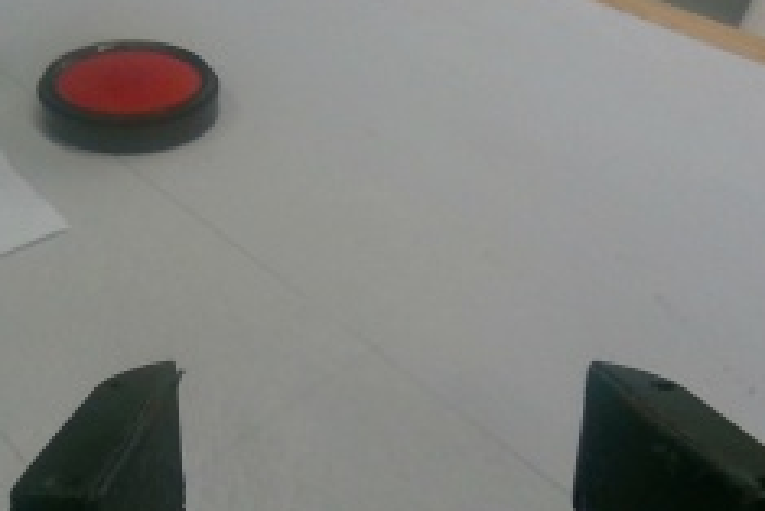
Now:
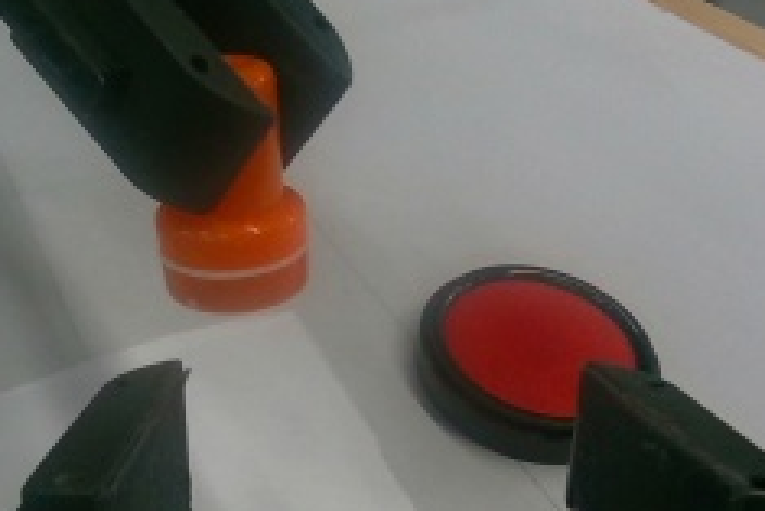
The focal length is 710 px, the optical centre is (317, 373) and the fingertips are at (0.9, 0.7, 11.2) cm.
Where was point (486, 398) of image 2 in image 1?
[98, 117]
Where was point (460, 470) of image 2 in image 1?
[74, 167]
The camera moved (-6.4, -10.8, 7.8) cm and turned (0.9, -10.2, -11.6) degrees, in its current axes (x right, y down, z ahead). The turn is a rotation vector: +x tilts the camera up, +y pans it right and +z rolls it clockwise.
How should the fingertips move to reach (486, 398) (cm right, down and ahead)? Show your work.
Same point in image 1: (98, 117)
Lens distortion: small
With the camera's turn undone = (98, 117) rotated by (-0.9, 10.2, 11.6) degrees = (283, 112)
Shift in y = 112 - 398 = -286 px
Pixels from centre = 112 - 373 = -261 px
Depth = (focal length · move down - pixels from centre · move ahead) / shift = (710 · (-10.8) - (-261) · 7.8) / (-286) = (-7668 - (-2035.8)) / (-286) = -5632.2 / (-286) = 19.7 cm
Right of the camera = (x - centre x) · depth / focal length = (486 - 317) · 19.7 / 710 = 4.7 cm
Down from the camera = (y - centre y) · depth / focal length = (398 - 373) · 19.7 / 710 = 0.7 cm
Offset = (right, down, depth) - fingertips = (4.7, 0.7, 19.7) - (0.9, 0.7, 11.2) = (3.8, 0.0, 8.5) cm
Would closing now pinch that exact spot? no
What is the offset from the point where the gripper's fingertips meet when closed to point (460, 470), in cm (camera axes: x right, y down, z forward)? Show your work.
Same point in image 1: (74, 167)
Lens distortion: small
With the camera's turn undone = (74, 167) rotated by (-0.9, 10.2, 11.6) degrees = (251, 156)
Shift in y = 156 - 470 = -314 px
Pixels from centre = 156 - 373 = -217 px
Depth = (focal length · move down - pixels from centre · move ahead) / shift = (710 · (-10.8) - (-217) · 7.8) / (-314) = (-7668 - (-1692.6)) / (-314) = -5975.4 / (-314) = 19.0 cm
Right of the camera = (x - centre x) · depth / focal length = (460 - 317) · 19.0 / 710 = 3.8 cm
Down from the camera = (y - centre y) · depth / focal length = (470 - 373) · 19.0 / 710 = 2.6 cm
Offset = (right, down, depth) - fingertips = (3.8, 2.6, 19.0) - (0.9, 0.7, 11.2) = (2.9, 1.9, 7.8) cm
Would closing now pinch that exact spot? no
